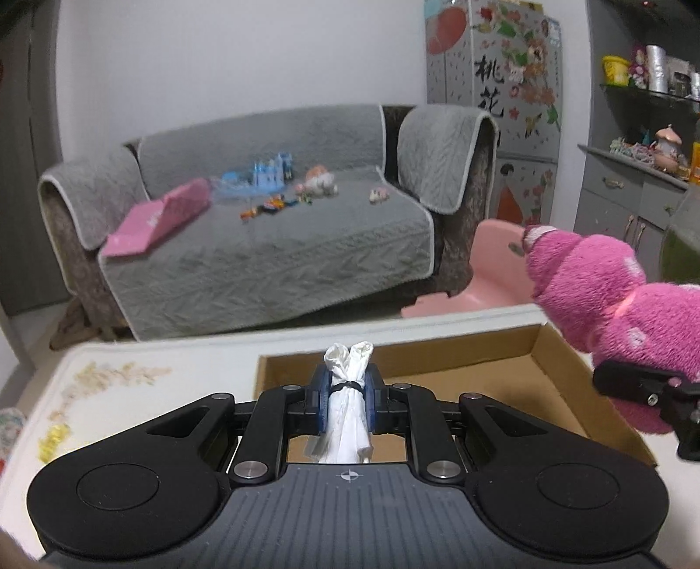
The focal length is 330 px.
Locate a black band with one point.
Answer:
(349,384)

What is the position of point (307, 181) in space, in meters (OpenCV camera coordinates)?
(-0.155, -0.428, 1.147)

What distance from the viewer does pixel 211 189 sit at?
1.113 m

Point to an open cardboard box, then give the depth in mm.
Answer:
(564,385), 284 mm

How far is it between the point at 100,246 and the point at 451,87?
1511 mm

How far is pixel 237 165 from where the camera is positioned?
129.4cm

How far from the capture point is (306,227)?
0.980 meters

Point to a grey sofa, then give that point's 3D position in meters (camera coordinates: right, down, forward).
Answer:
[262, 245], at (-0.260, -0.157, 0.951)

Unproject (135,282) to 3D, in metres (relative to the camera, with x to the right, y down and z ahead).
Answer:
(-0.718, -0.052, 0.929)

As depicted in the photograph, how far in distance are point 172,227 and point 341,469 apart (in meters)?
1.102

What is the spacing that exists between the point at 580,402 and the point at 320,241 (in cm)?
82.9

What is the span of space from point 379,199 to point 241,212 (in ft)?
1.566

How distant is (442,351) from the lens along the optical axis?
0.331 meters

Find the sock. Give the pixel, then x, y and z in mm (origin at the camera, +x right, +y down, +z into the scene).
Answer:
(612, 298), at (126, 0, 119)

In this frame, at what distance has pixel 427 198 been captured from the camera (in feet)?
3.310

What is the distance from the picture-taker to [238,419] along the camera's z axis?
0.092m

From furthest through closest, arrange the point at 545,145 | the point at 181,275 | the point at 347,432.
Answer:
the point at 545,145 → the point at 181,275 → the point at 347,432

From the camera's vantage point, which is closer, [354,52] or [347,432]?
[347,432]

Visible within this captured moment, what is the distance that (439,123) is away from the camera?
924 mm

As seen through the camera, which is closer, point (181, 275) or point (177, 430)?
point (177, 430)

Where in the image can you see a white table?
[131,394]

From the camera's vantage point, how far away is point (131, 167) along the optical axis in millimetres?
1123
